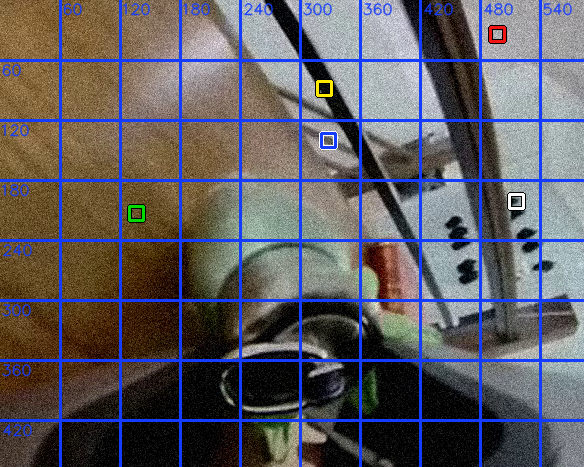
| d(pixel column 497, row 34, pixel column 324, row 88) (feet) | 12 |
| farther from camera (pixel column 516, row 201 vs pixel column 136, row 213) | pixel column 516, row 201 |
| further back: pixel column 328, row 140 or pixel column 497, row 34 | pixel column 497, row 34 |
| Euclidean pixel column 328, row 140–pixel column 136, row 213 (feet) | 7 |
